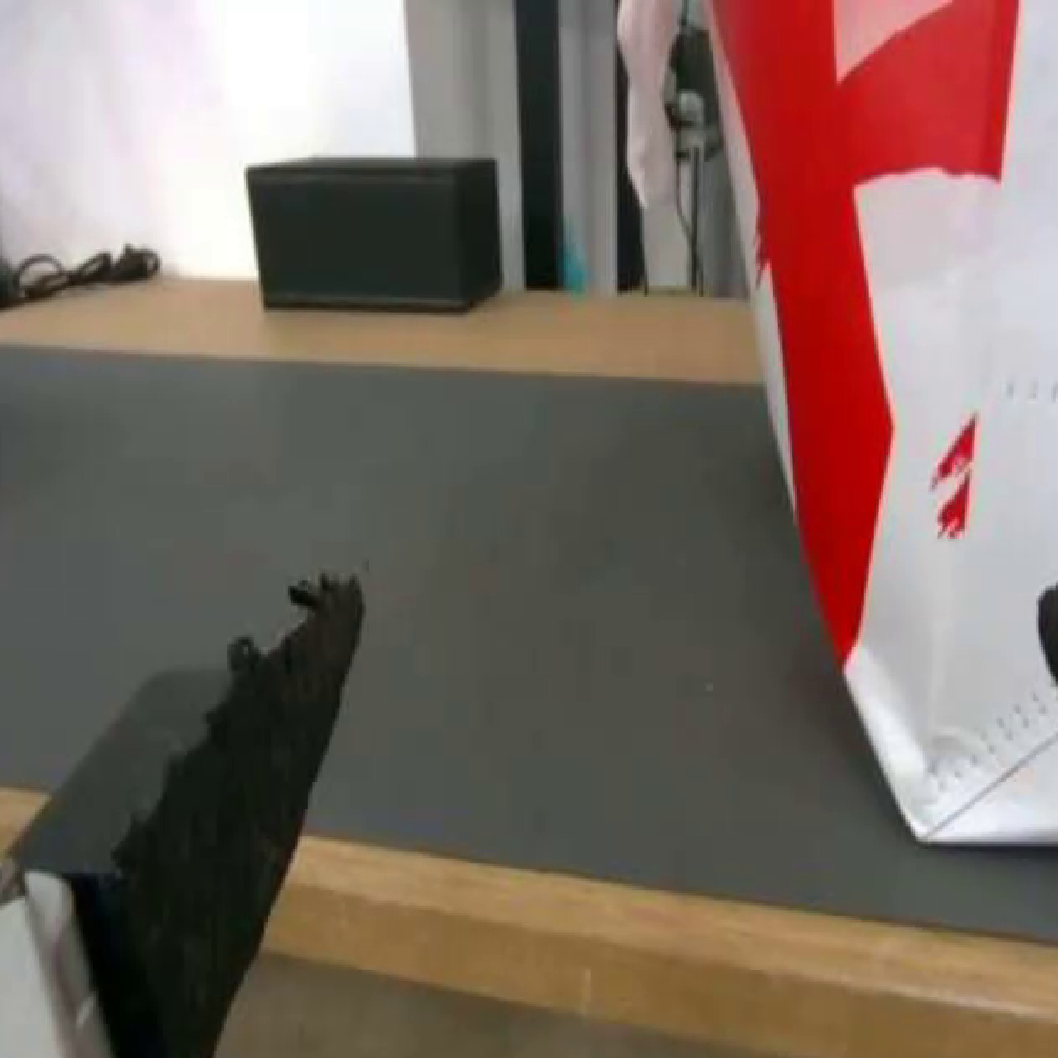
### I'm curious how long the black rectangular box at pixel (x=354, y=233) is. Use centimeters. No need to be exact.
~22 cm

